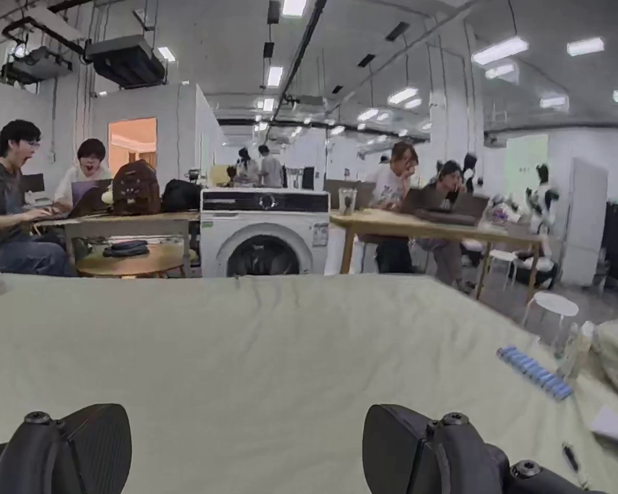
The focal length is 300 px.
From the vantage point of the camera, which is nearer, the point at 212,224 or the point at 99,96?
the point at 212,224

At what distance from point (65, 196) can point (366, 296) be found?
6.712ft

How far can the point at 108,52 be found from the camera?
3.500 meters

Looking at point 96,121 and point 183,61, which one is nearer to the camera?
point 96,121

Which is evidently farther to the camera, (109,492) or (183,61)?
(183,61)

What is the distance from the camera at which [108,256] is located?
1.615 metres

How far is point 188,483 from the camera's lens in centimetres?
22.0

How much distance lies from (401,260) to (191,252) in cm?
143.2

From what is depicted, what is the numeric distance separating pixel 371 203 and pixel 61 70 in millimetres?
6092

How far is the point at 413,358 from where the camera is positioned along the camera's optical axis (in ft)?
1.724

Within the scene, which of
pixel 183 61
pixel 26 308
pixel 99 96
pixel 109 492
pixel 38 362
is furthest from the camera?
pixel 183 61

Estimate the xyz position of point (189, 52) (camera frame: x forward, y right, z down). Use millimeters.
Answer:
(6108, -2733, -5071)

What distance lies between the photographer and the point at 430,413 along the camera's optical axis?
375 mm

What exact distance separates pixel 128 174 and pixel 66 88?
5.509m

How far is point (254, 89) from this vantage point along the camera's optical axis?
7385 mm

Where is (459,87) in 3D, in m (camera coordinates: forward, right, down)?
(5.546, 3.481, -3.508)

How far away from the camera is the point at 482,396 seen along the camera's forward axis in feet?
1.357

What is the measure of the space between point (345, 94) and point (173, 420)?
9244mm

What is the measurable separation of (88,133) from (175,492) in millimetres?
6806

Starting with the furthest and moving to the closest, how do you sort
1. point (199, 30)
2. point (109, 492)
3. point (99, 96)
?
point (199, 30)
point (99, 96)
point (109, 492)

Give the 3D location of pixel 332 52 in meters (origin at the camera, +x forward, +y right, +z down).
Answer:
(7.478, 0.933, -5.589)

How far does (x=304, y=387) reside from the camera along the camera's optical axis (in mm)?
416

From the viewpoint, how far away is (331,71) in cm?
778.7
